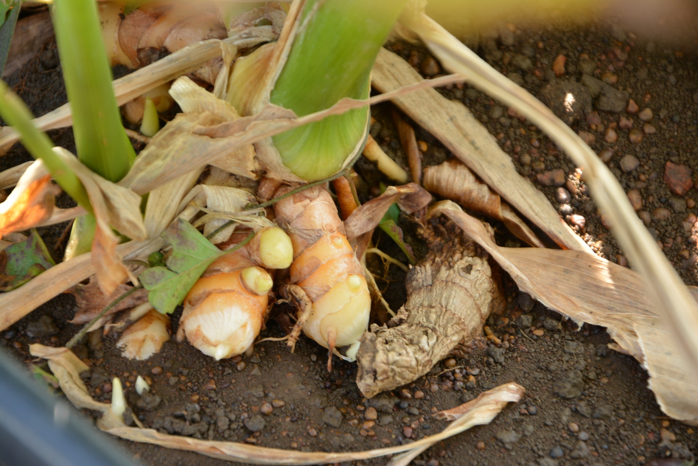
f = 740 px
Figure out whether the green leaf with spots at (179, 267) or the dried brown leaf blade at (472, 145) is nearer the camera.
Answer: The green leaf with spots
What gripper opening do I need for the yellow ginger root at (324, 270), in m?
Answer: 0.028 m
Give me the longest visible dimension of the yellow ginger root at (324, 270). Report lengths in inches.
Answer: 2.8 in
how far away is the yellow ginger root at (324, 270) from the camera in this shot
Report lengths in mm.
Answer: 299 mm
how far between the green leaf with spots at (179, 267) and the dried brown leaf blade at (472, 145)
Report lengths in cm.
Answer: 14.4 cm
